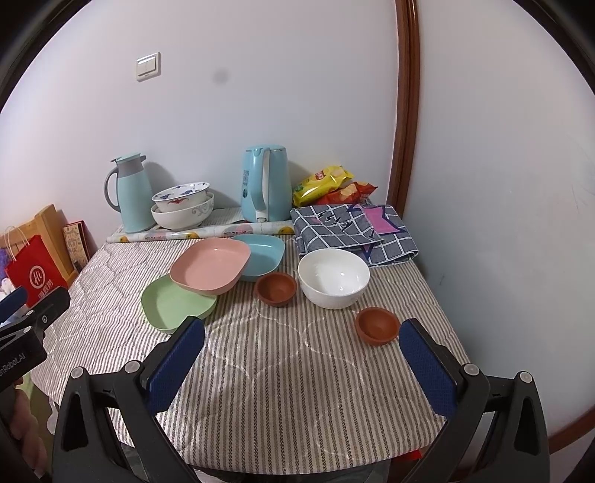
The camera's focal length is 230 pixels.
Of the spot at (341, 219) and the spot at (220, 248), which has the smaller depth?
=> The spot at (220, 248)
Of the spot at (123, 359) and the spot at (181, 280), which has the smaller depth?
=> The spot at (123, 359)
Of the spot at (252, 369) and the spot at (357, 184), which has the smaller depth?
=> The spot at (252, 369)
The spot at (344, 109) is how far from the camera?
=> About 23.2 inches
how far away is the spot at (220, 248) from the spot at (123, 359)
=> About 11.6 inches
